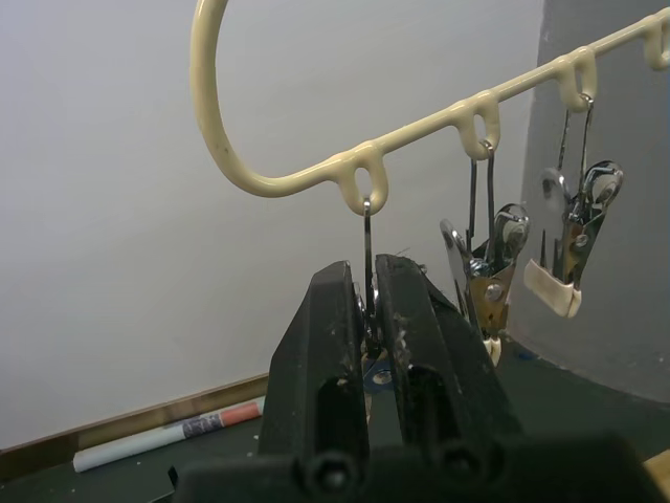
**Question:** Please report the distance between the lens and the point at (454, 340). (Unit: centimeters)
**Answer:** 7.2

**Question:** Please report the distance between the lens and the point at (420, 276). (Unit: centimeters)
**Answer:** 8.9

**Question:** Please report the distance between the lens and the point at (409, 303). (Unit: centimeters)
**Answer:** 7.8

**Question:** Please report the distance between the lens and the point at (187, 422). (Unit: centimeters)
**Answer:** 94.9

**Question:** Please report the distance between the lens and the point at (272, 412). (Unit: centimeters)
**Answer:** 6.5

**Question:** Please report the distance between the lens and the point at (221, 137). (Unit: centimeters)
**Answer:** 10.8

